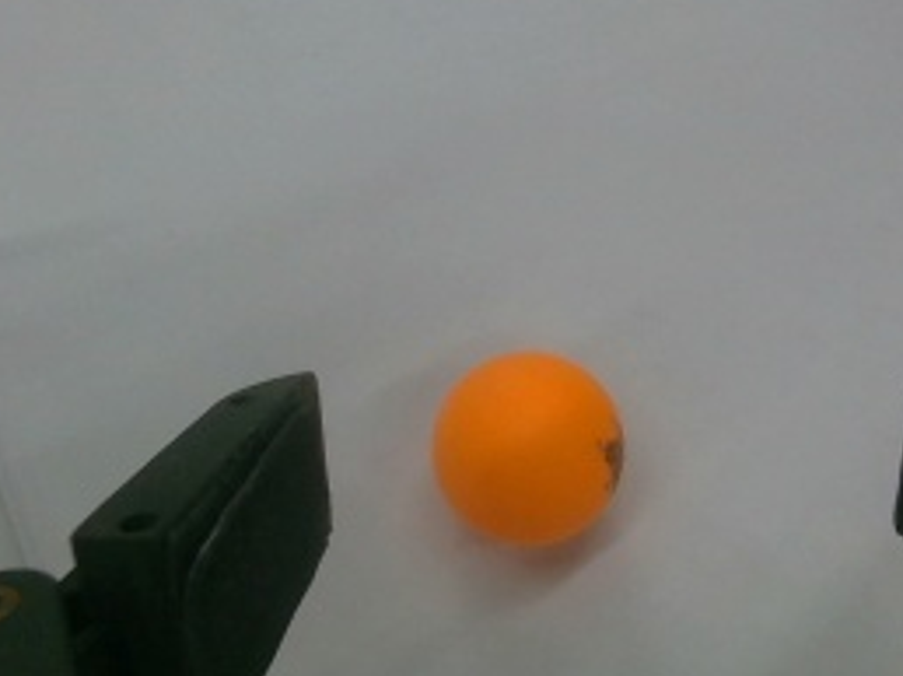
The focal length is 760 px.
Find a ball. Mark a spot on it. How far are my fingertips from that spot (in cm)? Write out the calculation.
Where the fingertips would meet: at (604, 418), depth ~ 11.4 cm
Ball: at (526, 453), depth ~ 14.4 cm
Forward = object depth - fingertip depth = 14.4 - 11.4 = 3.0 cm
Right of the fingertips ~ -1.2 cm
Down from the fingertips ~ 0.9 cm
Total distance = sqrt(forward**2 + right**2 + down**2) = sqrt(3.0**2 + (-1.2)**2 + 0.9**2) = 3.4 cm
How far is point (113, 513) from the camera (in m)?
0.07
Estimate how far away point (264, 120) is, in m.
0.22
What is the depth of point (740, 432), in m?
0.19
